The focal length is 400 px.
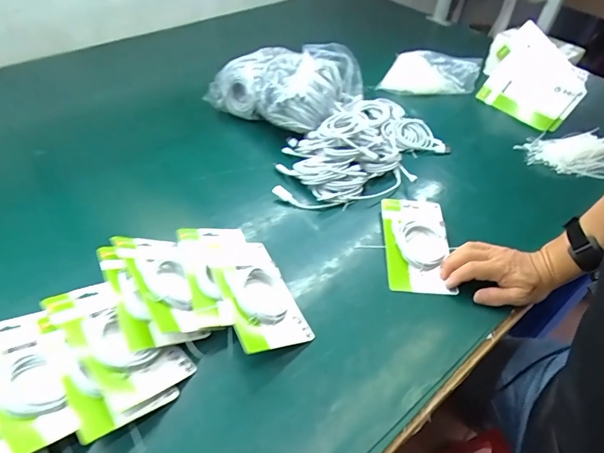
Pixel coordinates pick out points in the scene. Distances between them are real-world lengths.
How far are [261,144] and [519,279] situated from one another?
2.035 ft

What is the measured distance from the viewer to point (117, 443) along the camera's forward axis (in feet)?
1.378

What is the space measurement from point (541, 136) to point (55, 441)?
3.283 feet

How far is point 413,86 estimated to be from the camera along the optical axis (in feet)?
3.329

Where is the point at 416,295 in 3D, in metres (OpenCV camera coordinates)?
(0.164, 0.099, 0.566)

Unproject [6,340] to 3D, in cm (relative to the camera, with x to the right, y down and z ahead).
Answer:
(-34.8, 13.5, 46.6)

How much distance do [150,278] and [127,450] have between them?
0.206 meters

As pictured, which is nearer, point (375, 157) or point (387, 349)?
point (387, 349)

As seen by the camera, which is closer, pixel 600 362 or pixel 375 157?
pixel 600 362

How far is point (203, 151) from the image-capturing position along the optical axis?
1.059 m

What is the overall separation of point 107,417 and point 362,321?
0.320 m

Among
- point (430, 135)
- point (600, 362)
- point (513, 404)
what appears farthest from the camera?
point (430, 135)

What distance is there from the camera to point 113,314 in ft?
1.595

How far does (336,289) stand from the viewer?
1.862 feet

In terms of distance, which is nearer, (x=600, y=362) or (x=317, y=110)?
(x=600, y=362)

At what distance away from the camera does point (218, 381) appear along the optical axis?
18.62 inches

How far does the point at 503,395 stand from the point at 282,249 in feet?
1.407

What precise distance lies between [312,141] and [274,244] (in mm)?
249

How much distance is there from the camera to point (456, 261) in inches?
22.78

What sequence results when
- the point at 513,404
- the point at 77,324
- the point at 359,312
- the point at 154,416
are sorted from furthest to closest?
1. the point at 513,404
2. the point at 359,312
3. the point at 77,324
4. the point at 154,416

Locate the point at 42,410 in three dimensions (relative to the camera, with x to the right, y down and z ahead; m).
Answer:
(-0.266, 0.189, 0.405)

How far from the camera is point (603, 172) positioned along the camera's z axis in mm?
811

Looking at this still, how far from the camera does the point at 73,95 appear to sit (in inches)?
44.89
